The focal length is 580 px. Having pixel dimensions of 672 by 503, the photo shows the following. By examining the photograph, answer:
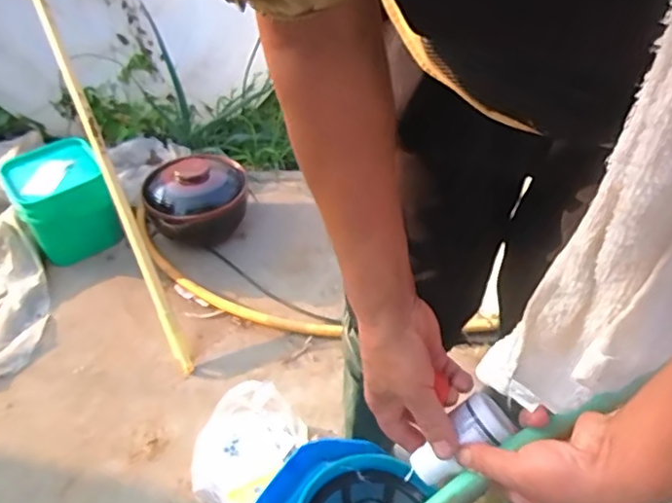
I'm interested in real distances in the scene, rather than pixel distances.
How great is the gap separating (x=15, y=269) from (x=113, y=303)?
24.6 centimetres

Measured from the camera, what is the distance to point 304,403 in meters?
1.095

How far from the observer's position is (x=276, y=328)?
1.215 metres

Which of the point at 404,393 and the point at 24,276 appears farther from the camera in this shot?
the point at 24,276

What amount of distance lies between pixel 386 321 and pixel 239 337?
0.822 meters

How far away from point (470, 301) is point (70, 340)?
912 mm

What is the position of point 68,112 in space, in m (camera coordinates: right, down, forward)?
(-0.819, -0.427, 1.727)

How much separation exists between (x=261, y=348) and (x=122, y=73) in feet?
3.246

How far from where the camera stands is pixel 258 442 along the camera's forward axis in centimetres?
100.0

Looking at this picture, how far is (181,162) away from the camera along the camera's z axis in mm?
1421

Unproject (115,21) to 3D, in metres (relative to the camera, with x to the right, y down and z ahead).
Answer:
(-0.634, -0.661, 1.622)

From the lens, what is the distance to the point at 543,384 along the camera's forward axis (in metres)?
0.271

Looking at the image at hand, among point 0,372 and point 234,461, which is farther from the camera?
point 0,372

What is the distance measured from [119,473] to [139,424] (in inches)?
3.68

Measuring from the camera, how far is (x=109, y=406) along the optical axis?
1.099m

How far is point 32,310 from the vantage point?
4.166 feet

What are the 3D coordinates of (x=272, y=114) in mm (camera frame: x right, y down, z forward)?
(-200, -428, 1790)

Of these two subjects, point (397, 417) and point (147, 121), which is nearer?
point (397, 417)

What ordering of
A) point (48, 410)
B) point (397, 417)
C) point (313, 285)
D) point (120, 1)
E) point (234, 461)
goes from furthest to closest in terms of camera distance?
point (120, 1) → point (313, 285) → point (48, 410) → point (234, 461) → point (397, 417)

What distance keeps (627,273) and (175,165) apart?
1325mm

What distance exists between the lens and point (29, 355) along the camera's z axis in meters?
1.184

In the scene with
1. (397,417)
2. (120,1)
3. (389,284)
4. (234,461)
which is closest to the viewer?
(389,284)

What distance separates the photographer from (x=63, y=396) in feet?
3.666
